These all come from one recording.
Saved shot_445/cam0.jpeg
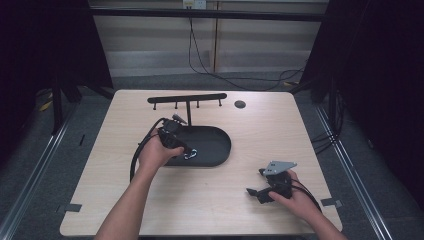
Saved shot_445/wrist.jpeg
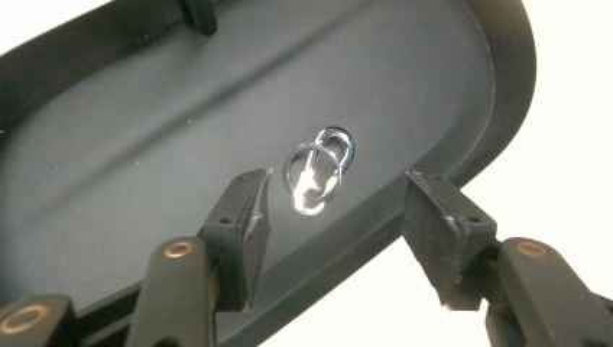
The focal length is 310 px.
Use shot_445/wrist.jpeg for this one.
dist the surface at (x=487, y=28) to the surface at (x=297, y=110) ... 0.13 m.
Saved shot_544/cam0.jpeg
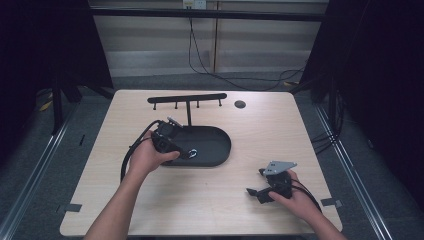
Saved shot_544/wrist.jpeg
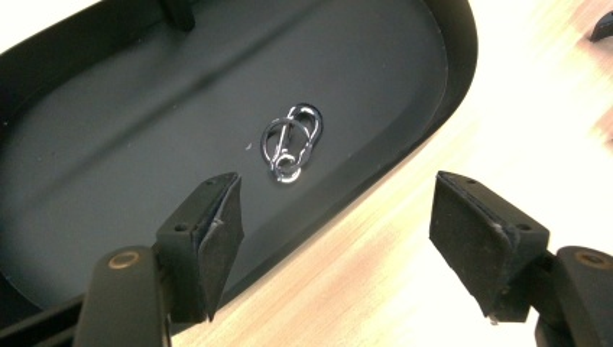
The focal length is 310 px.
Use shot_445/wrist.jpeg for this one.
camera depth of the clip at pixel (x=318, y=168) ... 0.16 m.
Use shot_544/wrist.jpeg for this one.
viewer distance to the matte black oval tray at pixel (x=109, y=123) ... 0.17 m.
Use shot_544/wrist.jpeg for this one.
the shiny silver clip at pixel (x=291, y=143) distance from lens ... 0.18 m.
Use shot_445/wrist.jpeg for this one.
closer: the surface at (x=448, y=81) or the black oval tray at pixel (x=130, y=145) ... The black oval tray at pixel (x=130, y=145).
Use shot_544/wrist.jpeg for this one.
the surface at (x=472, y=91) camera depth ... 0.21 m.
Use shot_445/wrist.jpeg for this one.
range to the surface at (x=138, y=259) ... 0.15 m.
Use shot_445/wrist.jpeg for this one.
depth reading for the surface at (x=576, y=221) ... 0.19 m.
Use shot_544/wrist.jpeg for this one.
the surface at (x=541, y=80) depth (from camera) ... 0.23 m.
